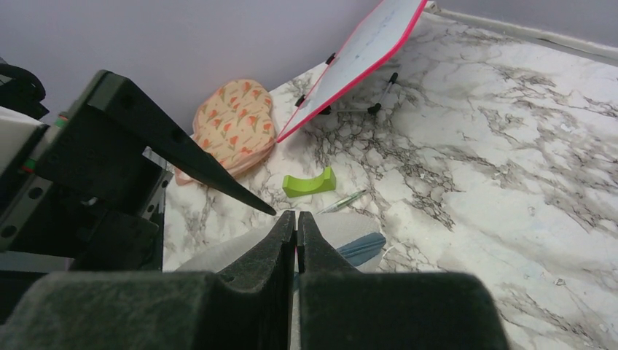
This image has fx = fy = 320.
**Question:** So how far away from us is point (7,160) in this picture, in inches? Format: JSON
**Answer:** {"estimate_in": 5.6}

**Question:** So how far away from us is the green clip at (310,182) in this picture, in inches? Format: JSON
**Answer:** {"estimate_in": 18.9}

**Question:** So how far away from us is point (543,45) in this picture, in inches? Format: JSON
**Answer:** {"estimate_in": 20.1}

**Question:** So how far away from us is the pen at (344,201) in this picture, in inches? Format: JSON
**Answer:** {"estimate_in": 17.1}

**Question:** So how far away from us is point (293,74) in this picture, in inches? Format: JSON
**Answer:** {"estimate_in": 31.6}

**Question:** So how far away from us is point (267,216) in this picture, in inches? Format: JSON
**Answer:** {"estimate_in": 18.7}

